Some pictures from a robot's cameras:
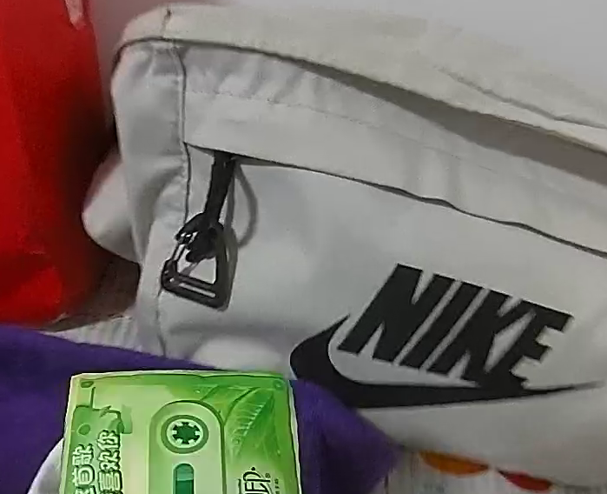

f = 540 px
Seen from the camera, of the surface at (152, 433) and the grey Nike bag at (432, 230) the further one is the grey Nike bag at (432, 230).
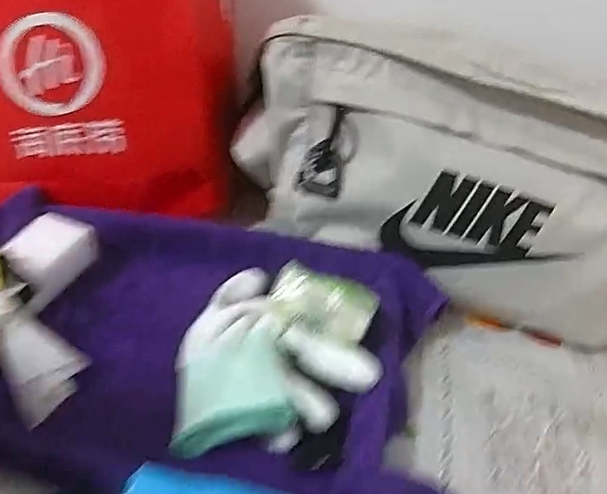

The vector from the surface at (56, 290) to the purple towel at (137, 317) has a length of 6 centimeters.
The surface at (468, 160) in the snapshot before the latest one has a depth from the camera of 21 centimeters.
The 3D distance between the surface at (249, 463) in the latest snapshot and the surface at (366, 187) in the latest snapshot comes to 19 centimeters.
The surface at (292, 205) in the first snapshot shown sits 21 centimeters from the camera.
